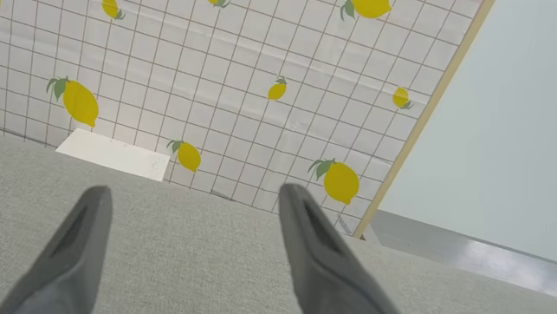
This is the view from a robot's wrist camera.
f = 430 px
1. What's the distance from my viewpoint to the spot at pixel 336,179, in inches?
Roughly 36.5 inches
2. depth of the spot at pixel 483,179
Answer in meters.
Roughly 1.145 meters
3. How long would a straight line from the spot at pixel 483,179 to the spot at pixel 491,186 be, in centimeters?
Roughly 3.1 centimeters
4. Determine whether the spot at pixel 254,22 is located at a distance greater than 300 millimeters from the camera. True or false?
True
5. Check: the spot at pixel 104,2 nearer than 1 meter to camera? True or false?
True
